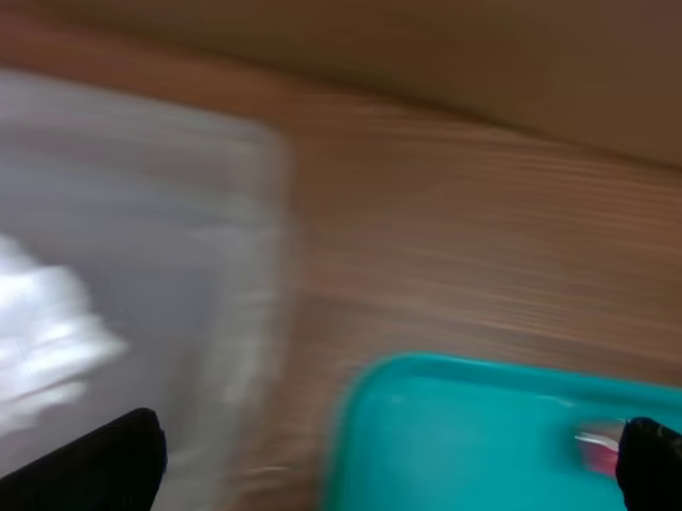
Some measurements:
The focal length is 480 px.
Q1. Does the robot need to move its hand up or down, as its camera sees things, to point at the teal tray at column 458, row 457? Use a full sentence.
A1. For the fingers to point right at the teal tray, the wrist-cam view says move down.

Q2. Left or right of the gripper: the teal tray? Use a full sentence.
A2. Relative to my fingers, the teal tray is on my right.

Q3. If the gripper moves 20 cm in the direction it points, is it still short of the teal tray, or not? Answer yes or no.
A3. No.

